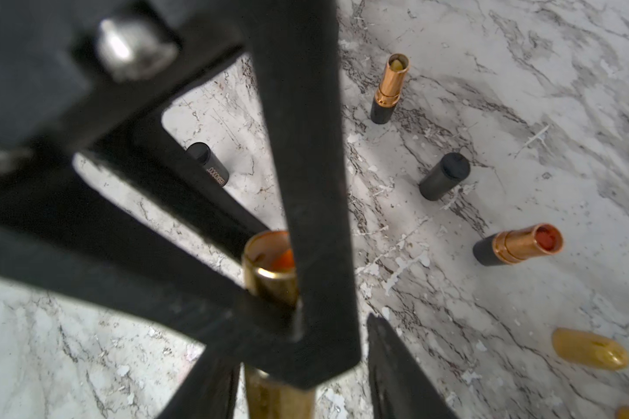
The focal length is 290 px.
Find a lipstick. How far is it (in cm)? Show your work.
Position in the image: (507, 248)
Opposite edges: (474, 255), (562, 236)
Span in the image = sqrt((562 - 474)^2 + (255 - 236)^2) = 90 px
Physical span ≈ 6.0 cm
Distance from the camera = focal length * physical span / span in the image = 290 * 6.0 / 90 = 19.3 cm
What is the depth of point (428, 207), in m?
0.236
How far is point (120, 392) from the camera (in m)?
0.207
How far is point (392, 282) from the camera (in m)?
0.219
